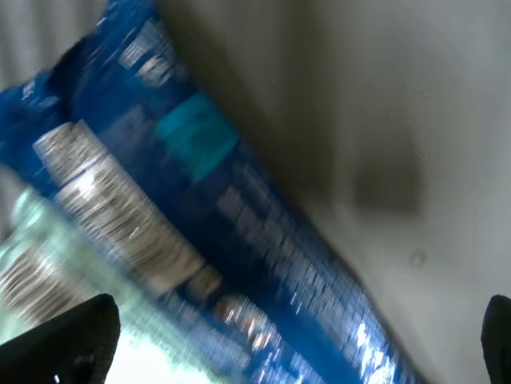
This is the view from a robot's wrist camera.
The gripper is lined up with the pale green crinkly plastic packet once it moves 3 inches left and 0 inches up.
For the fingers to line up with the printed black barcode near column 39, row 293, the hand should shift 3 inches left.
